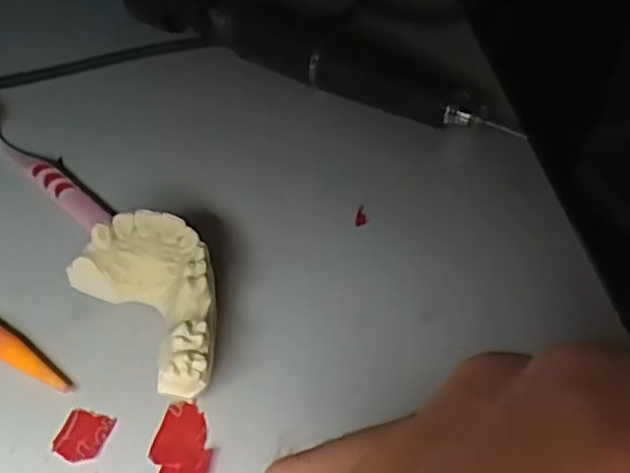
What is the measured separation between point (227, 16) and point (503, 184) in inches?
5.88

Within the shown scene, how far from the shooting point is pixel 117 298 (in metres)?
0.228

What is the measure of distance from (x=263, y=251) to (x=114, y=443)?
0.276 ft

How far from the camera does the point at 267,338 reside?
230 millimetres

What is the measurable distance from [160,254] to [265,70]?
0.124 meters

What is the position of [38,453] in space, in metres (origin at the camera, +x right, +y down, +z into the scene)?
(-0.084, 0.066, 0.205)

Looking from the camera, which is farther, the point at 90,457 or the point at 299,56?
the point at 299,56

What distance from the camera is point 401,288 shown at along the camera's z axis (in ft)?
0.788

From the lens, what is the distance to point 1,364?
22.3cm

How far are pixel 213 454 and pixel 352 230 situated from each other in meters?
0.097

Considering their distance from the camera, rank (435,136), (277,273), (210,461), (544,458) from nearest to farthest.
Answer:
1. (544,458)
2. (210,461)
3. (277,273)
4. (435,136)

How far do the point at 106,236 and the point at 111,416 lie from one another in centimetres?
5.8

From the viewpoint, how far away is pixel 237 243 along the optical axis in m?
0.256

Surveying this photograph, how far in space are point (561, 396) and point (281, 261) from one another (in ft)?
0.500

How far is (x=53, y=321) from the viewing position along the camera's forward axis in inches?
9.38

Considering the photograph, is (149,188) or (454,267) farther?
(149,188)

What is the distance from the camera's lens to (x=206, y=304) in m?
0.215

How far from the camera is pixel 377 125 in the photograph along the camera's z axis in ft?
0.949

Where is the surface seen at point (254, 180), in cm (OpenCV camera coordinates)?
(-2.5, -2.3, 27.3)

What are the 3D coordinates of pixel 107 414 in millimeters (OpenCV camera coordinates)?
(-65, 56, 213)

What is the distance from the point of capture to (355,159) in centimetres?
28.6

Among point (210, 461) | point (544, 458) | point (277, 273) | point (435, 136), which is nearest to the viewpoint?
point (544, 458)

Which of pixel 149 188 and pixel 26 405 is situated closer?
pixel 26 405
